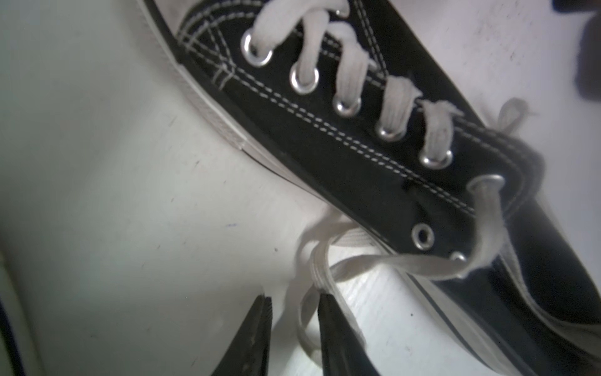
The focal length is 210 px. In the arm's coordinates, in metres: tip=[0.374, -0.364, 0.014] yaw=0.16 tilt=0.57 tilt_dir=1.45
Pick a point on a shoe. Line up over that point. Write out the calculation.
Shoe: at (315, 81)
Where the gripper would land: (295, 299)
Offset right in the image ≈ 0.000 m
Offset up in the image ≈ 0.080 m
Image right, in the arm's axes = (cos(yaw), sin(yaw)) = (cos(0.16), sin(0.16)) = (0.987, 0.159)
Image up, in the arm's axes = (-sin(yaw), cos(yaw)) = (-0.159, 0.987)
Move = offset right × image right + offset up × image up = 0.000 × (0.987, 0.159) + 0.080 × (-0.159, 0.987) = (-0.013, 0.079) m
Target = tip + move = (0.374, -0.364) + (-0.013, 0.079) = (0.361, -0.285) m
Distance to move = √((-0.013)² + 0.079²) = 0.080 m
Lined up before the move (within 0.02 m)? 0.080 ≥ 0.02, so no
